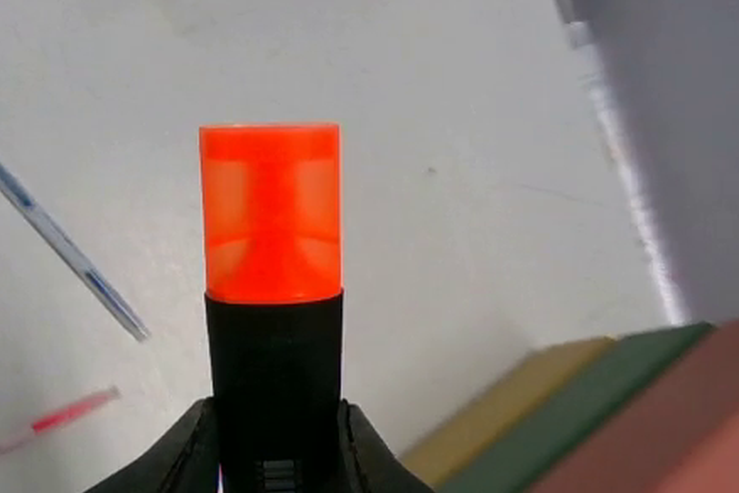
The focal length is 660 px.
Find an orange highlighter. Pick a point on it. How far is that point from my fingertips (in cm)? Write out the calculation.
Where the fingertips would meet: pixel (279, 418), depth ≈ 14.9 cm
Orange highlighter: pixel (270, 178), depth ≈ 11.6 cm
Forward = object depth - fingertip depth = 11.6 - 14.9 = -3.3 cm
Right of the fingertips ≈ 0.0 cm
Down from the fingertips ≈ -4.6 cm
Distance = √(forward² + right² + down²) = √((-3.3)² + 0.0² + (-4.6)²) = 5.7 cm
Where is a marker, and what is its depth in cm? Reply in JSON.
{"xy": [58, 240], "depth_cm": 39.8}
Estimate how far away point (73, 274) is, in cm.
40.0
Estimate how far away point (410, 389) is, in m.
0.464
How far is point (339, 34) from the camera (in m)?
0.477
